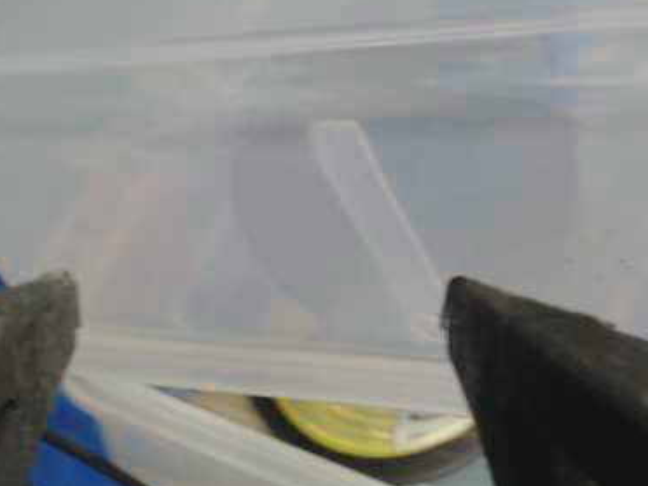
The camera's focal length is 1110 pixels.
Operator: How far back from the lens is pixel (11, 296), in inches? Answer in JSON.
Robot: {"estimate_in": 5.6}
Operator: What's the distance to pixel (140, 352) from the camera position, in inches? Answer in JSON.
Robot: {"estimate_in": 10.1}
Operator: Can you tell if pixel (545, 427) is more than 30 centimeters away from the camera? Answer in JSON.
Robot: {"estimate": false}
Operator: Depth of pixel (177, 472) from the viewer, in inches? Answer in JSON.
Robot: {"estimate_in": 11.8}
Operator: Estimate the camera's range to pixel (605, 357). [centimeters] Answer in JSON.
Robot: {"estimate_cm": 11.9}
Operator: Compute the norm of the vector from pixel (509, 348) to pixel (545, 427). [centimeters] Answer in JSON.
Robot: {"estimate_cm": 1.4}
